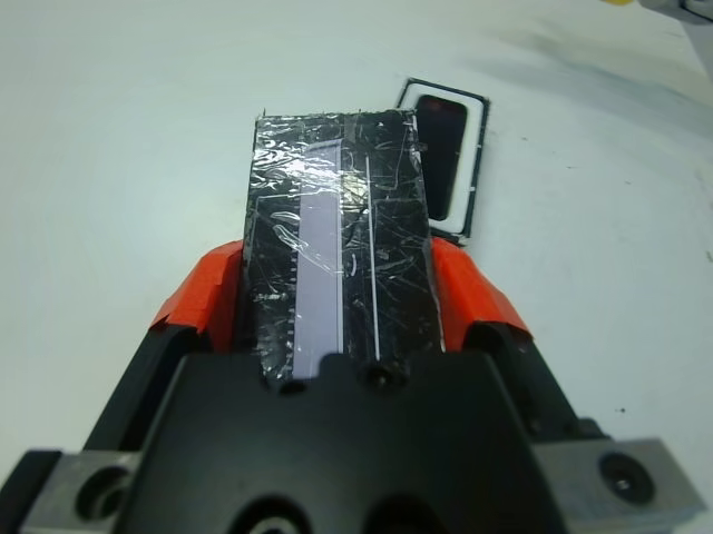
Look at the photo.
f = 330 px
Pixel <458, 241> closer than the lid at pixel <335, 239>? No.
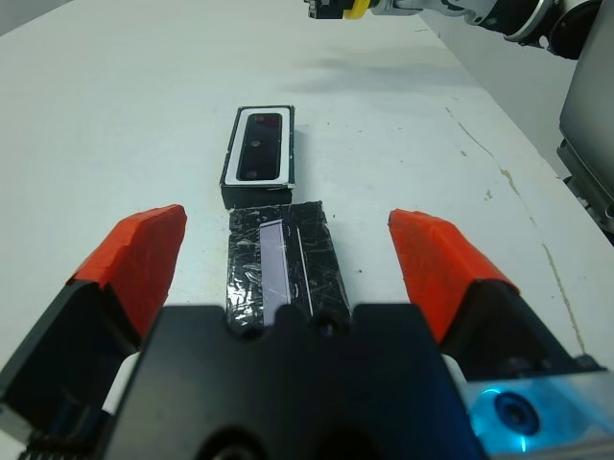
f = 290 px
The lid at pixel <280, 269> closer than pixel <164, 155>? Yes.
